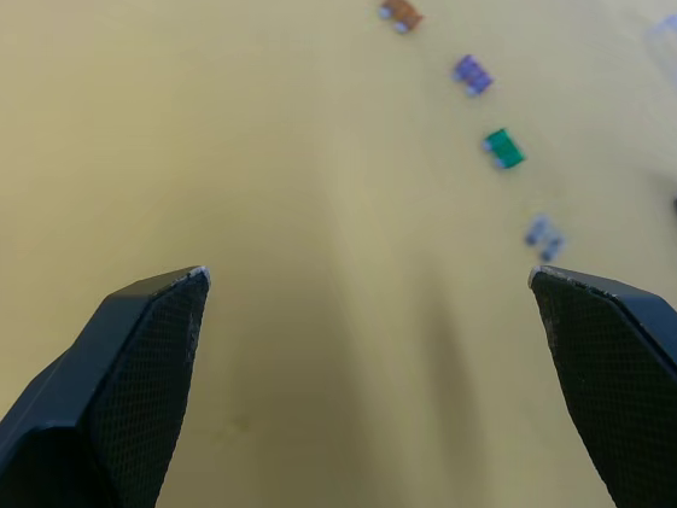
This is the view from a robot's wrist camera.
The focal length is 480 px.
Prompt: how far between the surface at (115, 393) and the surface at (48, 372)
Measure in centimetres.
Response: 1.0 centimetres.

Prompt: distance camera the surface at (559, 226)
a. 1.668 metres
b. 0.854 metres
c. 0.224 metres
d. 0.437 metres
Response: c.

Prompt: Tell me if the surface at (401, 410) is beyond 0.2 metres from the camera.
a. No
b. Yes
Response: a.

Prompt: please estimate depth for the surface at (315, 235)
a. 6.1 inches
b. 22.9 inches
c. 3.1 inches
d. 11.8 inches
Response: a.

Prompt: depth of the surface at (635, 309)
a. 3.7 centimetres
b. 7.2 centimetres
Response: b.

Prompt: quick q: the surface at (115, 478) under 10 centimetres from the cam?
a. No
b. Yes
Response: b.

